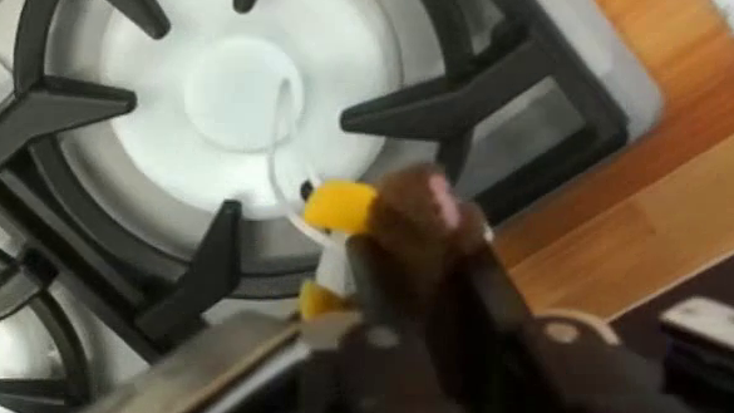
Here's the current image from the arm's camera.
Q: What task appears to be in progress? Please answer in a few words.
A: Moving a small object over a stove
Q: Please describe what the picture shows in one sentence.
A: A gripper holds a blurry brown and yellow object with a white loop of string above a stovetop with black grates, beside a wooden surface.
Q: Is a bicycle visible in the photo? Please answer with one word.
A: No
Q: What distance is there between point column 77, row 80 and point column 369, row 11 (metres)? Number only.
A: 0.074
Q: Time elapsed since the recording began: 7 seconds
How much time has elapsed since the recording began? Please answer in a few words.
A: 7 seconds
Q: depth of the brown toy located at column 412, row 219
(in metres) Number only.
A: 0.160
